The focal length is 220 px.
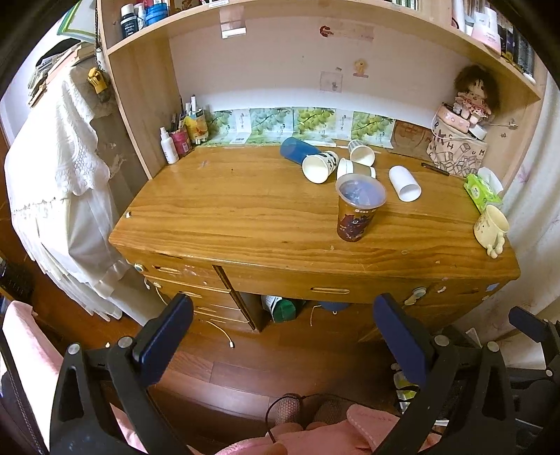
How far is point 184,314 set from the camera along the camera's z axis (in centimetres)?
9.7

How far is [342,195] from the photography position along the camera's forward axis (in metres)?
0.332

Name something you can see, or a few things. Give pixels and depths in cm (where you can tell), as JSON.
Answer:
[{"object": "brown-sleeved paper cup", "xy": [355, 172]}, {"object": "wooden desk", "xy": [245, 217], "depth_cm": 45.8}, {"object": "plain white cup", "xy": [404, 183], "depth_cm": 44.0}, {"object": "blue cup", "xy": [298, 149], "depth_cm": 54.2}, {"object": "white panda cup", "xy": [320, 166], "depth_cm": 48.4}, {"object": "cream mug", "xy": [491, 226]}]

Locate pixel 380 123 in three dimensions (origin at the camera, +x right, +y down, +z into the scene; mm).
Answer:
(351, -388, 621)

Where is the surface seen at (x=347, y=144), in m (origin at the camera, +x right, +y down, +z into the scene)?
(0.223, -0.302, 0.653)

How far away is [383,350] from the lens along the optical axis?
87.0 cm

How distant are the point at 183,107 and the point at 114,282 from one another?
652 mm

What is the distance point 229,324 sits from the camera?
0.895 meters

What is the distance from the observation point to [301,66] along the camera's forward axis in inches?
20.62

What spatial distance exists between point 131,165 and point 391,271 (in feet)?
2.553

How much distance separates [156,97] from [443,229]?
0.911m

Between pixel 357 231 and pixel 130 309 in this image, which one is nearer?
pixel 357 231

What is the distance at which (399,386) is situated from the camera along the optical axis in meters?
0.669

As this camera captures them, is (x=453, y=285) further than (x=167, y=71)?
No

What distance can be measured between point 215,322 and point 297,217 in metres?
0.723

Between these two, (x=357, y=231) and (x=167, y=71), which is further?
(x=167, y=71)

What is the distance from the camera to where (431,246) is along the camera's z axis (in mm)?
384

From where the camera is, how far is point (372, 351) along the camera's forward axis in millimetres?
874
